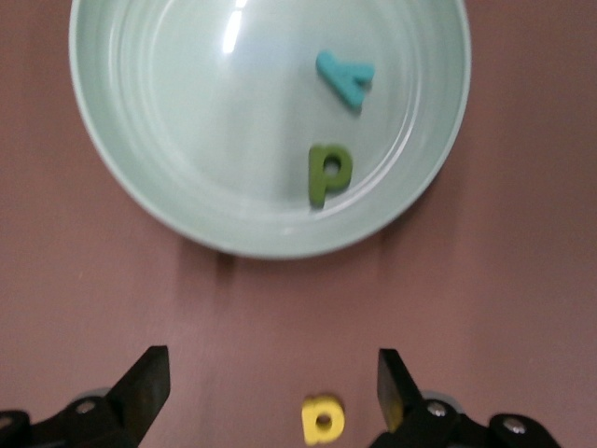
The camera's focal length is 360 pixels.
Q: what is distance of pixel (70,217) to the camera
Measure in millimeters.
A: About 200 millimeters.
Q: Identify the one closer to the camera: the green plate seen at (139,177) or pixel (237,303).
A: The green plate seen at (139,177) is the nearer one.
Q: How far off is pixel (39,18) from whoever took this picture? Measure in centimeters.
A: It's roughly 19.1 centimeters from the lens.
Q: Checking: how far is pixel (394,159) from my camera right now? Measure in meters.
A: It's 0.205 meters away.
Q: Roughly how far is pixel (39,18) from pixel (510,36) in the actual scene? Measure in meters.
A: I'd say 0.266 meters.
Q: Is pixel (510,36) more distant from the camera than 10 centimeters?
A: Yes.
